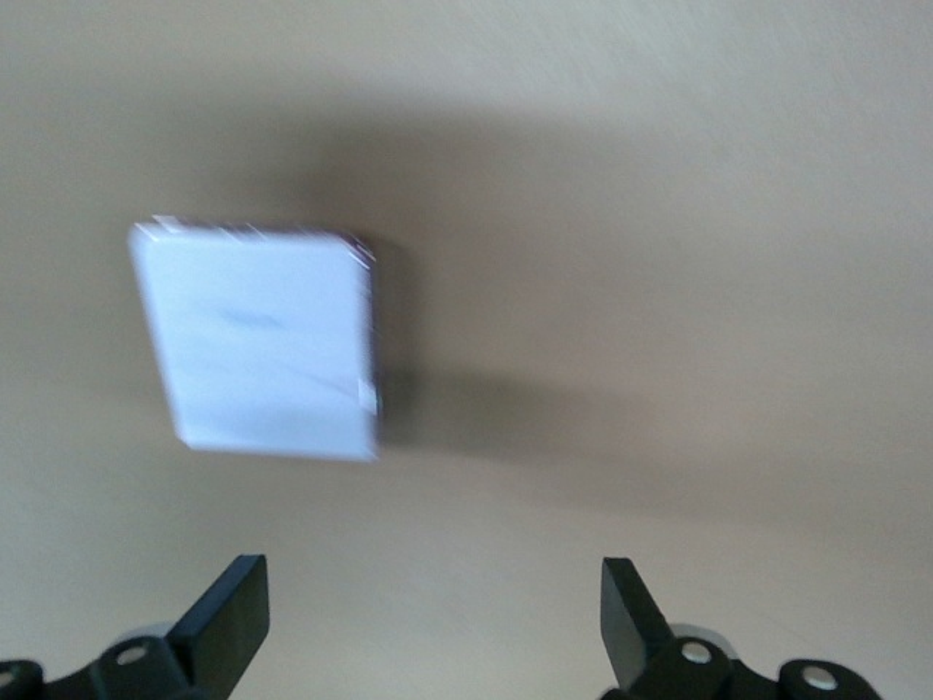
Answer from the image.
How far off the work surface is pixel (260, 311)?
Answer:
21 mm
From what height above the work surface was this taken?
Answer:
189 mm
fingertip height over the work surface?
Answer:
71 mm
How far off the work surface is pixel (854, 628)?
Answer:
0 mm
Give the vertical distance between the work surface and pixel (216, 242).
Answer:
19 mm
